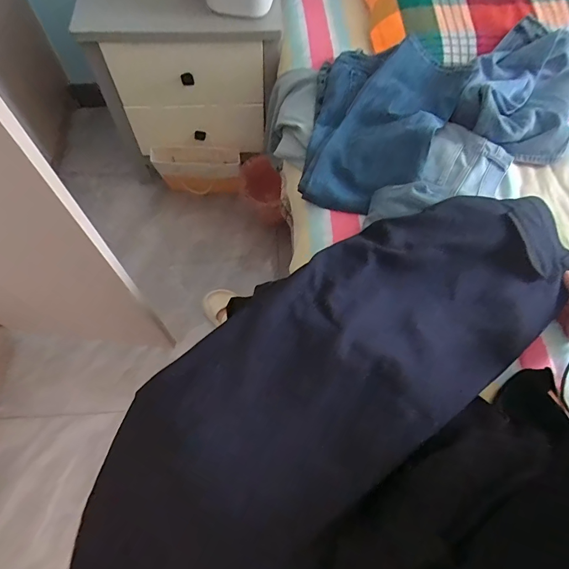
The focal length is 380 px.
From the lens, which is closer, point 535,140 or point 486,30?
point 535,140

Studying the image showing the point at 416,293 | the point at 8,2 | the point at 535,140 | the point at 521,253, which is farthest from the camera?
the point at 8,2

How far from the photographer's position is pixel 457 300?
1.924 feet

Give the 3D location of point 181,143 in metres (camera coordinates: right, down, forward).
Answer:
(-0.303, -0.411, 1.146)

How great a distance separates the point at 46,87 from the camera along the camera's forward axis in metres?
1.292

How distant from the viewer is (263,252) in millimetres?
1206

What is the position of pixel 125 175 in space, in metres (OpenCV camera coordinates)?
(-0.530, -0.361, 1.298)

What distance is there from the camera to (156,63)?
957 millimetres

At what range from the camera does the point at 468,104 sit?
0.807m

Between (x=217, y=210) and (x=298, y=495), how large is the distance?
3.149ft

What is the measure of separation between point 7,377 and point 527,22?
1501 mm

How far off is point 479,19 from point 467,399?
95.8 cm

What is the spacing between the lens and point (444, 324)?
0.559 meters

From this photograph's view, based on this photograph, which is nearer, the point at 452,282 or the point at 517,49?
the point at 452,282

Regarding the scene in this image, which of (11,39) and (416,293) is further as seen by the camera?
(11,39)

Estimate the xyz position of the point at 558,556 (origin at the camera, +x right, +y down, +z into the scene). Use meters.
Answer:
(0.220, 0.219, 0.294)

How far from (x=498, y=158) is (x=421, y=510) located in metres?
0.713

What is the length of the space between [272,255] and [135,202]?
552 mm

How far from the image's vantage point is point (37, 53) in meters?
1.227

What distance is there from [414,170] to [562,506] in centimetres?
56.0

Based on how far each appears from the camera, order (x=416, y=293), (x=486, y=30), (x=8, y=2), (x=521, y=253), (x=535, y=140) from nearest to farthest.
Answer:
(x=416, y=293)
(x=521, y=253)
(x=535, y=140)
(x=486, y=30)
(x=8, y=2)

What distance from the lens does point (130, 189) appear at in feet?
4.380

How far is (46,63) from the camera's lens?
4.138 ft
